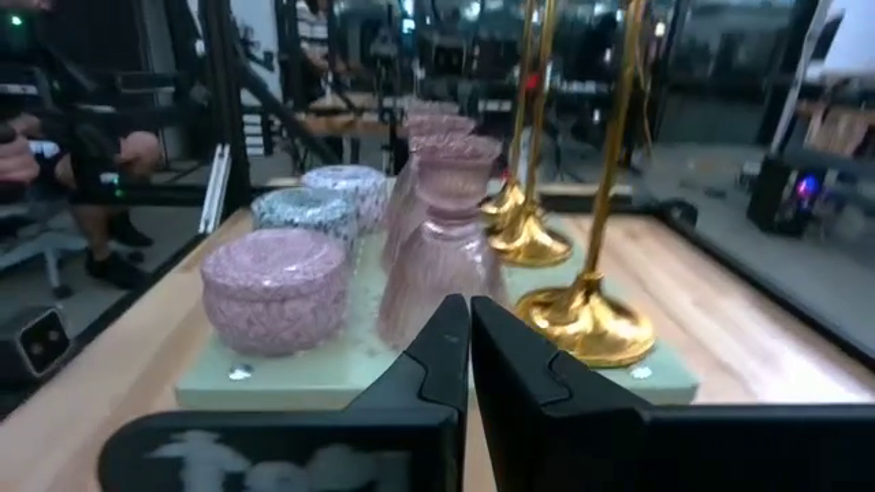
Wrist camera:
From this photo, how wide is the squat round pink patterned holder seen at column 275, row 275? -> About 5.8 cm.
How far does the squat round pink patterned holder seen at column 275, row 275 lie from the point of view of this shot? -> Roughly 17.7 cm from the viewpoint.
